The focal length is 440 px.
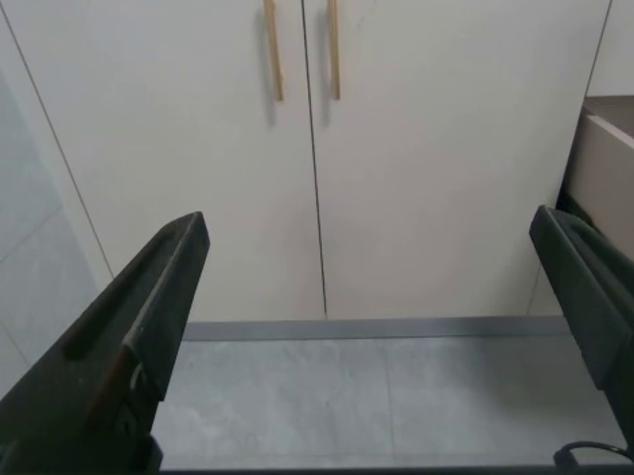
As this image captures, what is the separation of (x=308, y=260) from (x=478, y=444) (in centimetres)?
46.1

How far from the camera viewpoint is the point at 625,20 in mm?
561

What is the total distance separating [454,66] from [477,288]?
43.1 cm

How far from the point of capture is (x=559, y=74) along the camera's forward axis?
1.981 ft

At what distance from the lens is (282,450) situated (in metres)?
0.798

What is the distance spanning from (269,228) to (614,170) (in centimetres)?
53.7

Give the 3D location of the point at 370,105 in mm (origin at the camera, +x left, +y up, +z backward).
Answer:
(-78, 192, -638)

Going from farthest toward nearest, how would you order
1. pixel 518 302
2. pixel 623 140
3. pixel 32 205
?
pixel 518 302 > pixel 32 205 > pixel 623 140

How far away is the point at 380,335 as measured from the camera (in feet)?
3.204

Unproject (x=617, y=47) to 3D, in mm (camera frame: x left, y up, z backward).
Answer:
(-413, 262, -579)

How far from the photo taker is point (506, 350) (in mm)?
929

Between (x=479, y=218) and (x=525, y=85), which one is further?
(x=479, y=218)

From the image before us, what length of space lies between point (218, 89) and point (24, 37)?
258 millimetres

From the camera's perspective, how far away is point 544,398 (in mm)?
836

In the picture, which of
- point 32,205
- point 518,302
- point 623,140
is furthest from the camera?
point 518,302

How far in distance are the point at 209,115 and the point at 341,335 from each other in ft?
1.835

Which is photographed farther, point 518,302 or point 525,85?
point 518,302

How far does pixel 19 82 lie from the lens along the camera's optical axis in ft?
2.075

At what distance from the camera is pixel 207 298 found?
0.869 m

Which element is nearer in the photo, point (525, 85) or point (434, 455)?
point (525, 85)

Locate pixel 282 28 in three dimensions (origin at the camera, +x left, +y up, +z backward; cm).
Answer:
(4.7, 27.6, -58.3)

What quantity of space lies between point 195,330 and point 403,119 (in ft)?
2.125

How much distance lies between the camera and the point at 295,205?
0.741 meters
